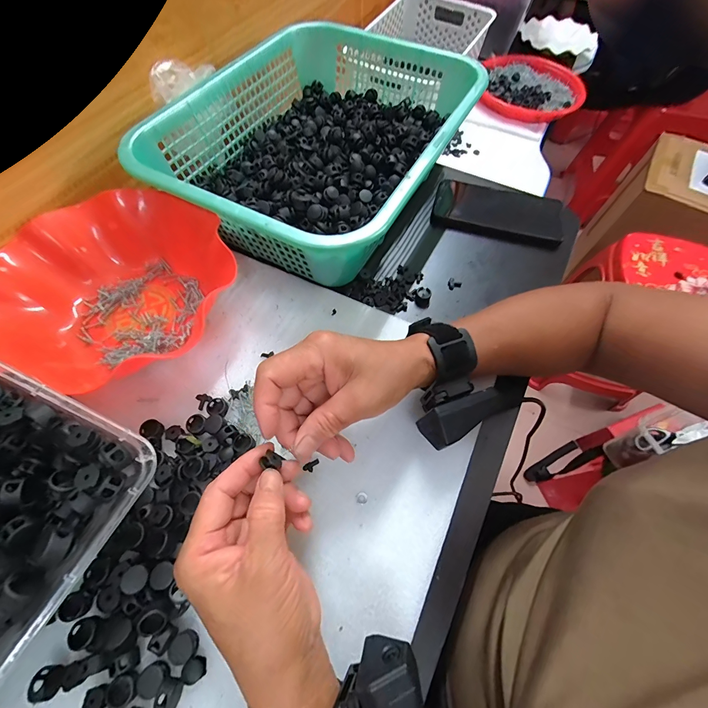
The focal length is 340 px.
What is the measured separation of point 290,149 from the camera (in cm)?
42.6

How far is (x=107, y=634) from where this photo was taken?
0.22 metres

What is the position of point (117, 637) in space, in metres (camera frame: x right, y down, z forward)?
(-0.153, 0.184, 0.218)

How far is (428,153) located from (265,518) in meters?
0.35

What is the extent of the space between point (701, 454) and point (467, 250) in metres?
0.29

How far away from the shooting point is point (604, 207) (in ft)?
5.10

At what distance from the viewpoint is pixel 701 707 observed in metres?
0.14

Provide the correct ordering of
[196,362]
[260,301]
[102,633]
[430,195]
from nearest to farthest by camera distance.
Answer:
1. [102,633]
2. [196,362]
3. [260,301]
4. [430,195]

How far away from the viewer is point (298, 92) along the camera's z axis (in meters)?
0.51

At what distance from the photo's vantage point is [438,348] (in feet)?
0.82

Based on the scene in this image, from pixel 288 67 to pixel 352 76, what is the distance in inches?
3.69

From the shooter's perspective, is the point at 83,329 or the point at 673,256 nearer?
the point at 83,329

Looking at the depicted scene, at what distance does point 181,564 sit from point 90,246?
347 millimetres

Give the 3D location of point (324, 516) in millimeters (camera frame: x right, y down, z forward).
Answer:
(-24, 129, 265)

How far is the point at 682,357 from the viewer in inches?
9.59

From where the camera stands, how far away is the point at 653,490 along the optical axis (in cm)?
21.4

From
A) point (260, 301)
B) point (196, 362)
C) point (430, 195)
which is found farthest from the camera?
point (430, 195)

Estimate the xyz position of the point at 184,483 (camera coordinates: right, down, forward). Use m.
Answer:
(-0.134, 0.103, 0.266)

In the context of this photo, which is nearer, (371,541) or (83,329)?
(371,541)

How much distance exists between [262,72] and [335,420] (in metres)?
0.49

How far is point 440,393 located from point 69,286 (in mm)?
387

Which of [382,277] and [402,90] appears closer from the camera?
[382,277]

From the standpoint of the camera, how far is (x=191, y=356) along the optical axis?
0.33 metres
